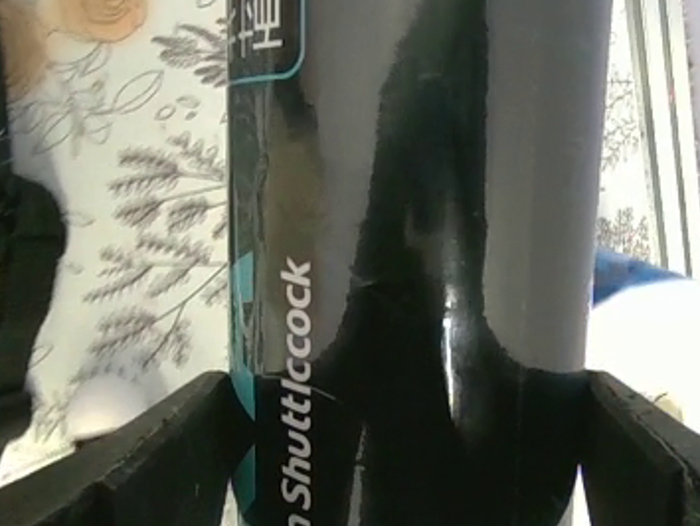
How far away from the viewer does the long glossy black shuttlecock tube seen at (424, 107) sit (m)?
0.114
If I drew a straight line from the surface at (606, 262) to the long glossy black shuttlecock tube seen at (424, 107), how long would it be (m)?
0.153
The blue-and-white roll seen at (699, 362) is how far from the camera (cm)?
23.4
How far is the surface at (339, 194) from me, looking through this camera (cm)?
11.8
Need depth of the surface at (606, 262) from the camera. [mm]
247
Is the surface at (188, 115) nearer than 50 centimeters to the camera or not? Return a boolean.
True
